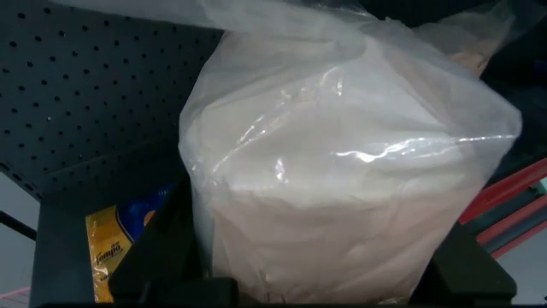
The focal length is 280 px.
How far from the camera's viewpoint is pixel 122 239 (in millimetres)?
328

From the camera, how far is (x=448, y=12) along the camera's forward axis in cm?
54.7

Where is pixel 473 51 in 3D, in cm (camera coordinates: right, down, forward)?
(25.7, -13.6, 35.5)

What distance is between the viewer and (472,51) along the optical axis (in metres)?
0.354

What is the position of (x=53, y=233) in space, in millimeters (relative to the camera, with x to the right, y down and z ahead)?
(-315, 108, 397)

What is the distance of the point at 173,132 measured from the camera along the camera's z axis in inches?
18.56

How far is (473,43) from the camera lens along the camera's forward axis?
1.174ft

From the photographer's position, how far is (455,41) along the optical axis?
357 millimetres

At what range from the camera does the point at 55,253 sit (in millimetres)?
376

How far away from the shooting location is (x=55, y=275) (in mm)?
356

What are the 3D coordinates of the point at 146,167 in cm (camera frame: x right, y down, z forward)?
(-21.4, 1.6, 47.3)

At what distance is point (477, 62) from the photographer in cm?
36.3
